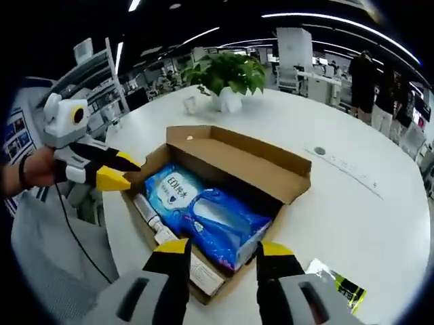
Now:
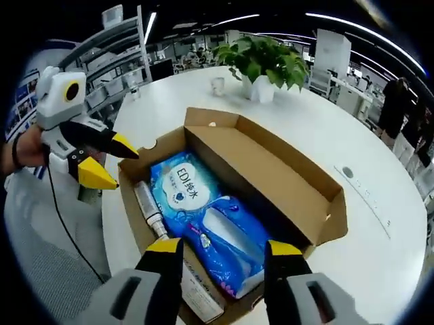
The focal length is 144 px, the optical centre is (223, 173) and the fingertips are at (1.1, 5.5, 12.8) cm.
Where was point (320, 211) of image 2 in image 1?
[292, 183]
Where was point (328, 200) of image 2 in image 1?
[300, 175]
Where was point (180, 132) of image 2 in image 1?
[164, 148]
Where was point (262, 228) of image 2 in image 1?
[242, 204]
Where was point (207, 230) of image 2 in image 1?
[198, 216]
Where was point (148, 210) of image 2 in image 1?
[147, 214]
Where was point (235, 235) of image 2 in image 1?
[222, 214]
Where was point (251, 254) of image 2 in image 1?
[238, 226]
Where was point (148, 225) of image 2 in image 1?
[150, 227]
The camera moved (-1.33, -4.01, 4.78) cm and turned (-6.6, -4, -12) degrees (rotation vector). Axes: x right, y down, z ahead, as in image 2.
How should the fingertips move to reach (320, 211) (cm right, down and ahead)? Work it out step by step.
Match in image 1: (292, 183)
Lens distortion: too large to triangulate
Depth by eye ≈ 17.7 cm
Right of the camera ≈ 14.9 cm
Down from the camera ≈ 5.8 cm
Offset = (right, down, depth) - fingertips = (14.9, 5.8, 17.7) - (1.1, 5.5, 12.8) = (13.8, 0.3, 4.9) cm
Would closing now pinch that exact spot? no
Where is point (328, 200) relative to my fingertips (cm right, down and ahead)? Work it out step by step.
Match in image 1: (300, 175)
Lens distortion: too large to triangulate
Depth by eye ≈ 21.9 cm
Right of the camera ≈ 20.4 cm
Down from the camera ≈ 5.1 cm
Offset = (right, down, depth) - fingertips = (20.4, 5.1, 21.9) - (1.1, 5.5, 12.8) = (19.3, -0.4, 9.1) cm
Would closing now pinch that exact spot? no
